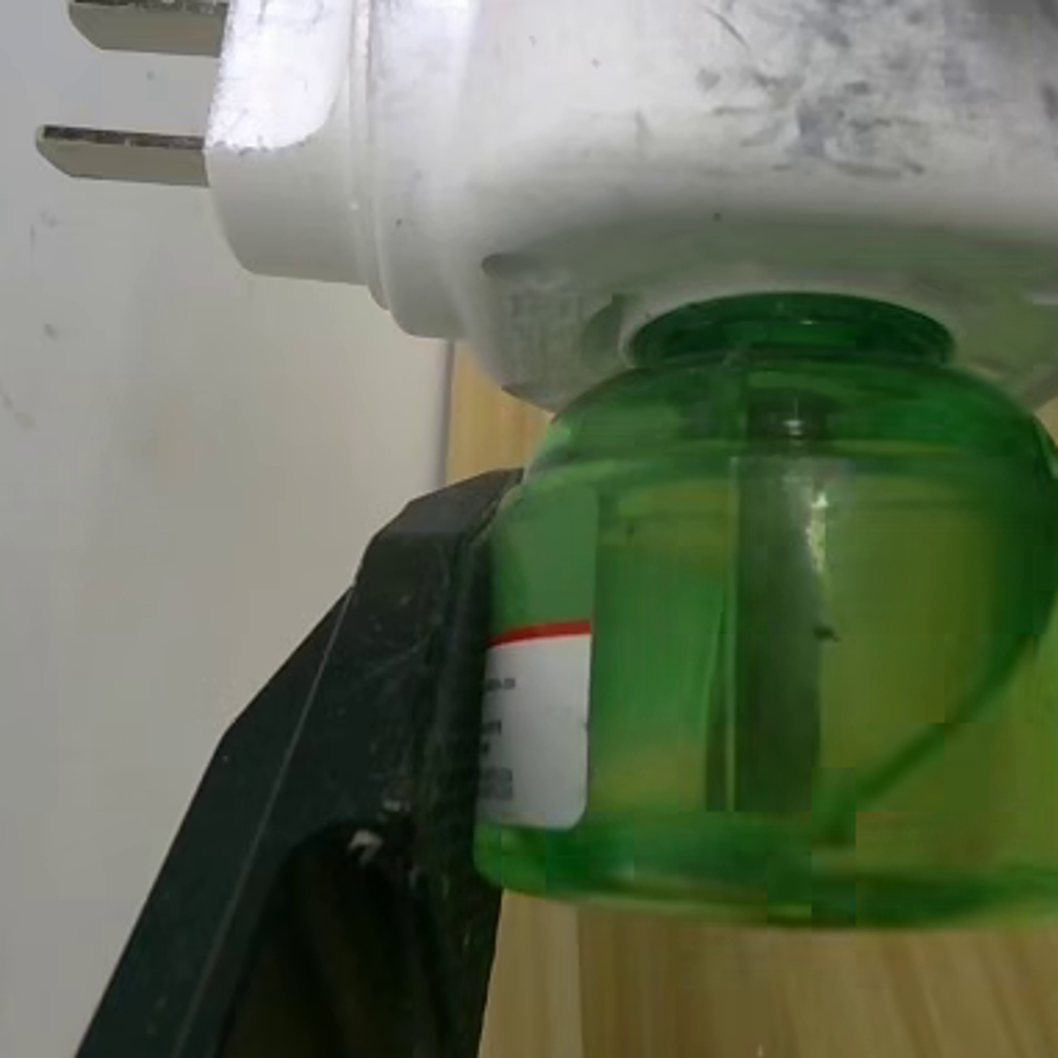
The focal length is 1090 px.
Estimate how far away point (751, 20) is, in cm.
6.0
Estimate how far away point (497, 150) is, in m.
0.06
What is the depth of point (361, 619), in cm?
6.9
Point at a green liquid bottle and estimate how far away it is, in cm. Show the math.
Pixel: (787, 616)
Edge pixels: (798, 926), (822, 298)
Size in pixels = √((822 - 798)² + (926 - 298)²) = 628 px
Actual size ≈ 3.7 cm
Depth = focal length · actual size / size in pixels = 1090 · 3.7 / 628 = 6.4 cm
